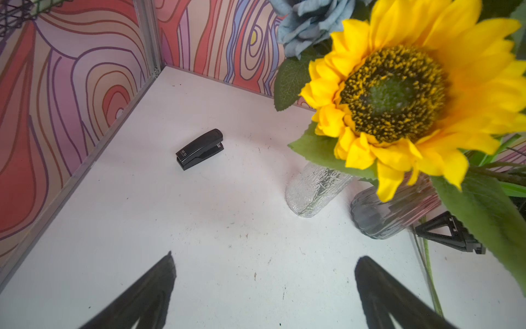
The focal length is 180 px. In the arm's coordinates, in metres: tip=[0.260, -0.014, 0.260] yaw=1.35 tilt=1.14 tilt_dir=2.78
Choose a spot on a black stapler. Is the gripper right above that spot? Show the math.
Black stapler: pixel (205, 146)
Going straight down, the gripper lands at: (218, 296)
Error right in the image ≈ -0.065 m
Error up in the image ≈ 0.238 m
Image right, in the arm's axes = (cos(yaw), sin(yaw)) = (cos(1.35), sin(1.35)) = (0.219, 0.976)
Image up, in the arm's axes = (-sin(yaw), cos(yaw)) = (-0.976, 0.219)
Move = error right * image right + error up * image up = -0.065 * (0.219, 0.976) + 0.238 * (-0.976, 0.219) = (-0.247, -0.011) m
Goal = tip + move = (0.260, -0.014) + (-0.247, -0.011) = (0.013, -0.025) m
Distance to move = sqrt((-0.247)^2 + (-0.011)^2) = 0.247 m
Lined up (within 0.02 m)? 0.247 >= 0.02, so no
